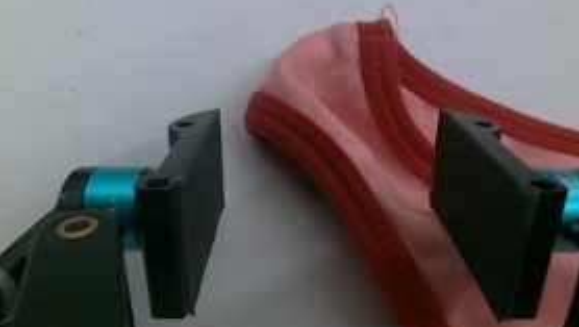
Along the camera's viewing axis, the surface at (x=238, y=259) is 107 mm out.
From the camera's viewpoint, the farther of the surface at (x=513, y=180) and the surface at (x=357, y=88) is the surface at (x=357, y=88).
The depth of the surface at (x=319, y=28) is 138 mm.
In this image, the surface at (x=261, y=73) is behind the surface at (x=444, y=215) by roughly 32 mm.
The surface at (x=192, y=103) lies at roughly 120 mm from the camera.
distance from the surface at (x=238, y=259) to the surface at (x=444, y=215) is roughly 47 mm
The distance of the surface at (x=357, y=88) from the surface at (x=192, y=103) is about 44 mm.
